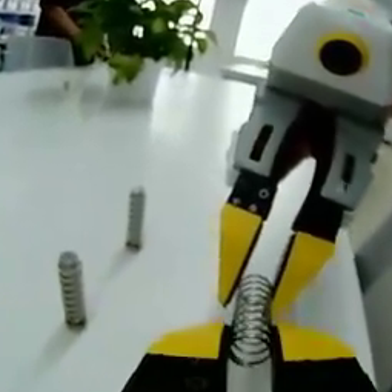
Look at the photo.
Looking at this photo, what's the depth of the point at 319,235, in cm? Maybe 15.3 centimeters.
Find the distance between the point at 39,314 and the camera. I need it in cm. Close to 20.2 centimeters.
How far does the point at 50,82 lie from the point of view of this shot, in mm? Estimated at 971 millimeters.
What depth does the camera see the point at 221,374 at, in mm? Close to 80 millimeters.
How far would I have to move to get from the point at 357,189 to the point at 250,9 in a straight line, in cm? Straight line: 480.2 centimeters.
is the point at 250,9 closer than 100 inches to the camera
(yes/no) no
